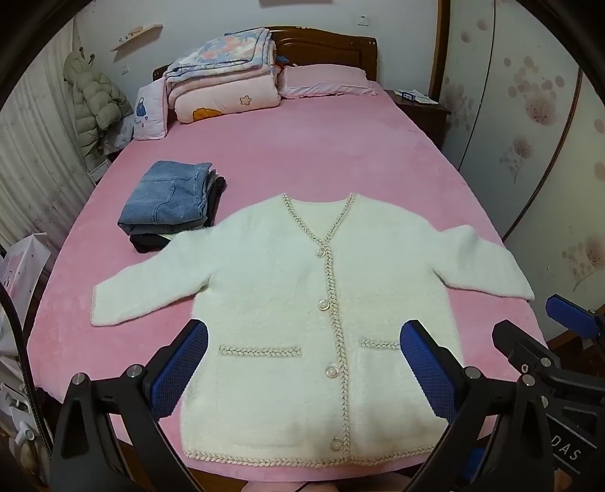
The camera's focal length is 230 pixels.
- Which is nearest the camera out of the fluffy white cardigan at (272, 280) and the surface at (297, 352)?
(1) the surface at (297, 352)
(2) the fluffy white cardigan at (272, 280)
- 1
- what depth is the pink pillow at (325, 79) at
(1) 67.3 cm
(2) 21.6 cm
(3) 38.1 cm
(4) 118.9 cm
- 4
- Which has the lower depth value, the surface at (361, 358) or the nightstand at (419, 106)?
(1) the nightstand at (419, 106)
(2) the surface at (361, 358)
- 2
- At what distance from the camera does the pink bed at (321, 151) appear?
(1) 162.9 cm
(2) 79.5 cm
- 2
